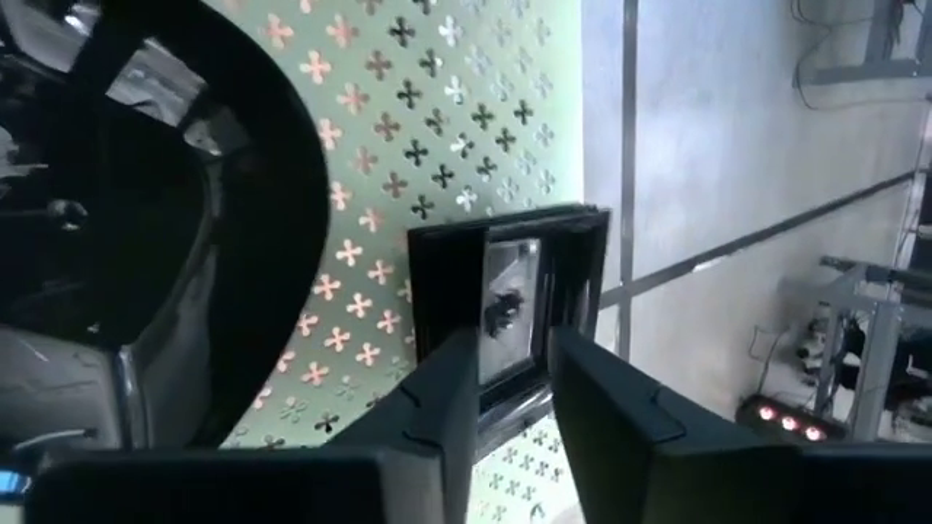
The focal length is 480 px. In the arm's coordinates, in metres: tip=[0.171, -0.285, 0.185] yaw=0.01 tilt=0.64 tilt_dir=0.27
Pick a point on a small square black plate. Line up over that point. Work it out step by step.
Small square black plate: at (508, 297)
Where the gripper would land: (452, 312)
Offset right in the image ≈ 0.016 m
Offset up in the image ≈ 0.003 m
Image right, in the arm's axes = (cos(yaw), sin(yaw)) = (cos(0.01), sin(0.01)) = (1.000, 0.010)
Image up, in the arm's axes = (-sin(yaw), cos(yaw)) = (-0.010, 1.000)
Move = offset right × image right + offset up × image up = 0.016 × (1.000, 0.010) + 0.003 × (-0.010, 1.000) = (0.016, 0.003) m
New position = tip + move = (0.171, -0.285) + (0.016, 0.003) = (0.187, -0.282) m
Length of the move = √(0.016² + 0.003²) = 0.016 m
Lined up before the move (within 0.02 m)? 0.016 < 0.02, so yes
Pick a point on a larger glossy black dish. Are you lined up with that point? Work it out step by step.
Larger glossy black dish: at (146, 219)
Where the gripper would land: (452, 312)
Offset right in the image ≈ -0.068 m
Offset up in the image ≈ 0.030 m
Image right, in the arm's axes = (cos(yaw), sin(yaw)) = (cos(0.01), sin(0.01)) = (1.000, 0.010)
Image up, in the arm's axes = (-sin(yaw), cos(yaw)) = (-0.010, 1.000)
Move = offset right × image right + offset up × image up = -0.068 × (1.000, 0.010) + 0.030 × (-0.010, 1.000) = (-0.068, 0.029) m
New position = tip + move = (0.171, -0.285) + (-0.068, 0.029) = (0.103, -0.256) m
Length of the move = √((-0.068)² + 0.029²) = 0.074 m
Lined up (within 0.02 m)? 0.074 ≥ 0.02, so no
